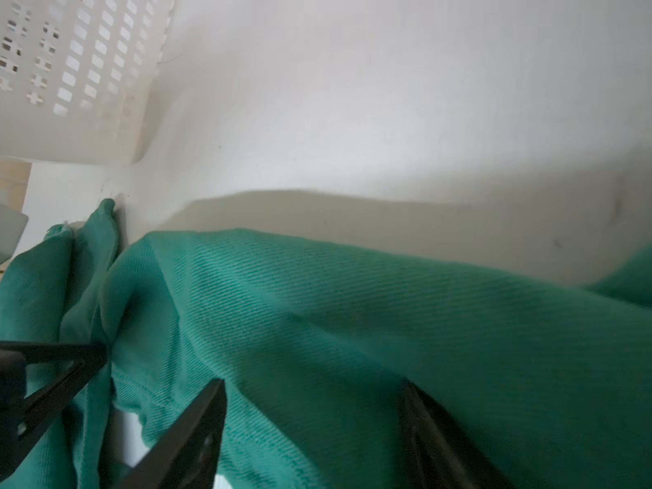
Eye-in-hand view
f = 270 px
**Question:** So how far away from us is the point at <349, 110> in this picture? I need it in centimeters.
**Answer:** 13.0

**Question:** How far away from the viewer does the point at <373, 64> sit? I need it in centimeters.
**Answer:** 12.8

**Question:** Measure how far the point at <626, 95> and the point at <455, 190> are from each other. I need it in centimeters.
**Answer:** 5.1

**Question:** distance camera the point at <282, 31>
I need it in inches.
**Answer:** 6.4

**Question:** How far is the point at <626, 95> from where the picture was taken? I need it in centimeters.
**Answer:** 8.6

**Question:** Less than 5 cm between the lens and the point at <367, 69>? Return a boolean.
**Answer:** False

